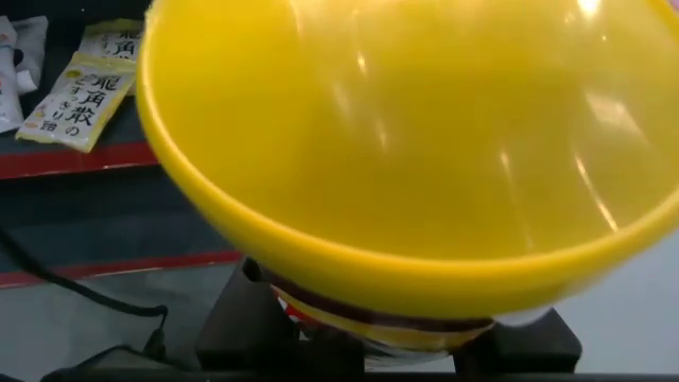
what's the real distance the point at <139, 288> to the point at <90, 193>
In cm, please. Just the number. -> 29.6
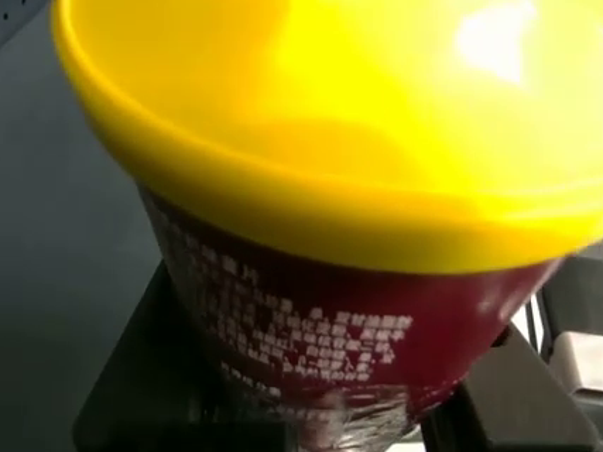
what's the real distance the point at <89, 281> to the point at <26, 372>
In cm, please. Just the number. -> 5.2
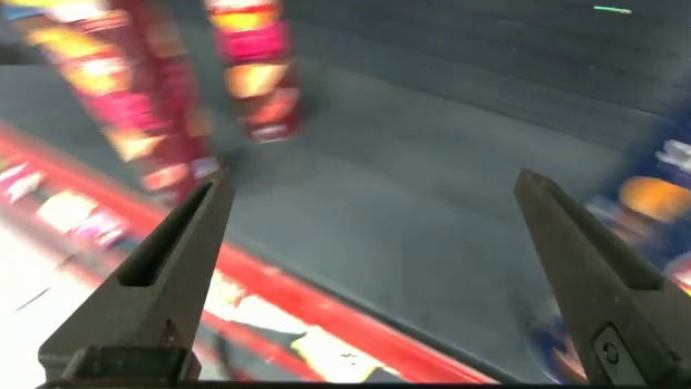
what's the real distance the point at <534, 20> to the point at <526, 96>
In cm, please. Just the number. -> 8.5
